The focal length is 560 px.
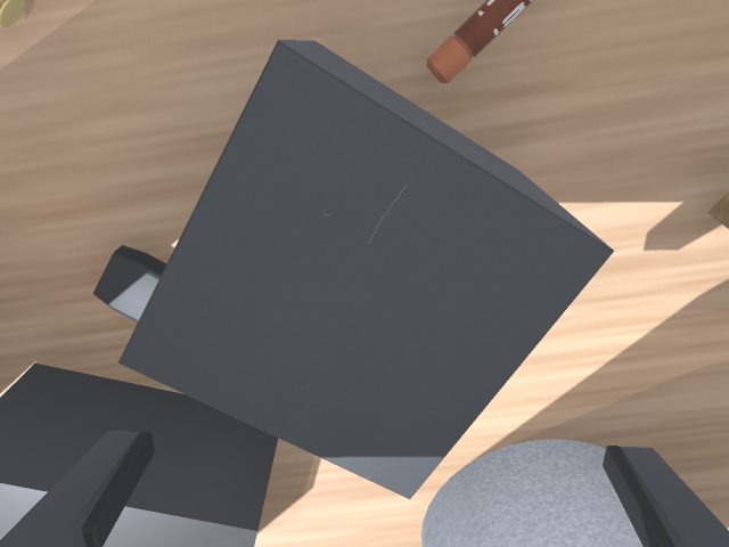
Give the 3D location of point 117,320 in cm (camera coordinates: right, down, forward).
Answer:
(-6.7, 1.3, 15.2)

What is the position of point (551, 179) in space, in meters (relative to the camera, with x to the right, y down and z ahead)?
(0.046, -0.023, 0.136)

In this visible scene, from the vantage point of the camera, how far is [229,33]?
4.88 inches

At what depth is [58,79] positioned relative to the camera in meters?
0.128

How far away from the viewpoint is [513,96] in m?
0.129

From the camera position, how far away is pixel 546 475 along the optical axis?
0.504ft

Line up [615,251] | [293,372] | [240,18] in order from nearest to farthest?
[293,372] < [240,18] < [615,251]

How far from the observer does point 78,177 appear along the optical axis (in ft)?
0.447

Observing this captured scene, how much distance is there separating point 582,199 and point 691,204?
0.027m

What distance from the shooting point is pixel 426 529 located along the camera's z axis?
0.570 ft

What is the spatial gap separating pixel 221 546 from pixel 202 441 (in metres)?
0.028

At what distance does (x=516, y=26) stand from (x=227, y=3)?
2.51 inches

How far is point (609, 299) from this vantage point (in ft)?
0.488

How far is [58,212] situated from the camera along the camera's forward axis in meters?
0.140

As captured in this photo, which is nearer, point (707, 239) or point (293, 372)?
point (293, 372)

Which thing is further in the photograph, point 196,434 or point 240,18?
point 196,434

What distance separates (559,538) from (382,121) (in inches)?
4.44
